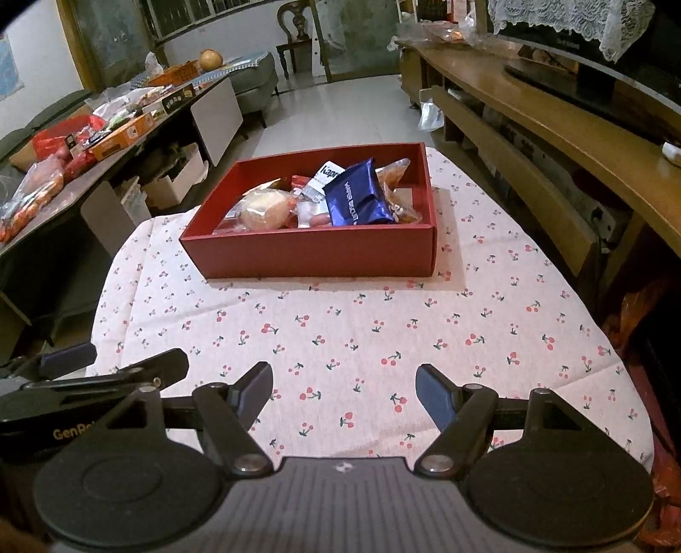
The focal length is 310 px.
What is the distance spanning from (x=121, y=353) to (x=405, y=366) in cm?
34.3

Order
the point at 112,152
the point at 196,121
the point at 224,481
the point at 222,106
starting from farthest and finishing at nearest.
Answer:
1. the point at 222,106
2. the point at 196,121
3. the point at 112,152
4. the point at 224,481

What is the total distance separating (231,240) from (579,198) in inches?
17.03

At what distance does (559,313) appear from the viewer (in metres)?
0.272

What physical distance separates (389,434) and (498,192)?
64.0 cm

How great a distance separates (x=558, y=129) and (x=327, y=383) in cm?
40.5

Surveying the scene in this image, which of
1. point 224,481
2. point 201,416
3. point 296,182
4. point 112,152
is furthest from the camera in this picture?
point 112,152

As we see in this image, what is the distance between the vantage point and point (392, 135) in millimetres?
1241

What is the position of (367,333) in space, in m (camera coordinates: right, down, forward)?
(0.023, 0.036, 0.299)

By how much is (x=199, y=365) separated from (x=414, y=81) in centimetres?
139.7

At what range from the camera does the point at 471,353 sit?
26.6 cm

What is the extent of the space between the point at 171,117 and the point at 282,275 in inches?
31.79

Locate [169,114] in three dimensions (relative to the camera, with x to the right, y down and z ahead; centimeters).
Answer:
(-52.7, -55.1, 74.6)

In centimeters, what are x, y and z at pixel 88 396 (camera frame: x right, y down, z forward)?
(-10.4, 4.1, 9.4)

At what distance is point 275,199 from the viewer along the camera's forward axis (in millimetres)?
362

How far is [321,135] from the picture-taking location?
4.492 feet

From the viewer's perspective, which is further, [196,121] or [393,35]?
[393,35]

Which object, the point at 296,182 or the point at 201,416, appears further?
the point at 296,182

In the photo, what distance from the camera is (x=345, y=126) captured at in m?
1.396

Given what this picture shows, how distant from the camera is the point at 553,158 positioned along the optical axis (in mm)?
362

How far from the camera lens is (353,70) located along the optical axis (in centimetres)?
222.0

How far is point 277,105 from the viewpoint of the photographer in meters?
1.951

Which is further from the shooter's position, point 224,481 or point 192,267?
point 192,267
